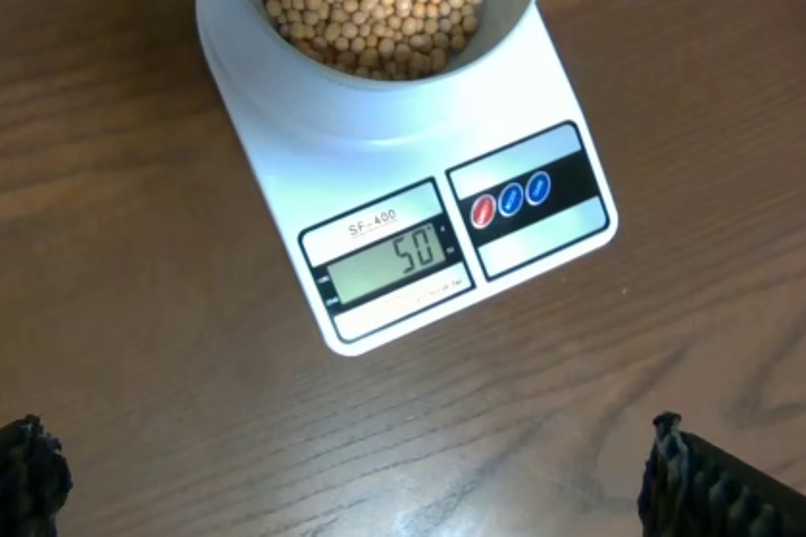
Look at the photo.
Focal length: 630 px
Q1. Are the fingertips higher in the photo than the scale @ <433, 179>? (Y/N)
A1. N

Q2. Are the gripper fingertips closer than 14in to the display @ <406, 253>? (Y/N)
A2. Y

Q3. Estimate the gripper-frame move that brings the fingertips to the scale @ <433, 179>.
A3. right by 1.3in, down by 1.1in and forward by 7.8in

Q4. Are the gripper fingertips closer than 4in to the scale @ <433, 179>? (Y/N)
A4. N

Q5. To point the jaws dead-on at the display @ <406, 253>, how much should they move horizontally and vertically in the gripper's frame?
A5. right by 0.9in and down by 2.2in

